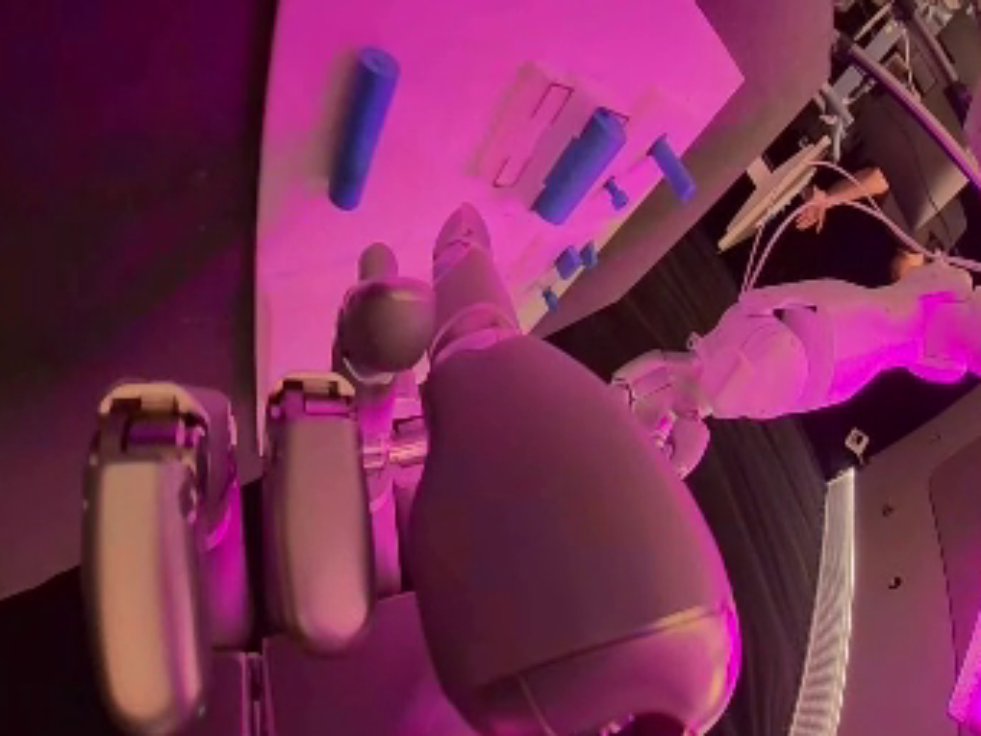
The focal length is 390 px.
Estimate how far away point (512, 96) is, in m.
0.162
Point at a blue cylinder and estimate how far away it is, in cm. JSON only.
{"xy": [364, 122], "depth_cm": 11.5}
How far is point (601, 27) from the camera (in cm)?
15.3
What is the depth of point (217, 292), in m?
0.155
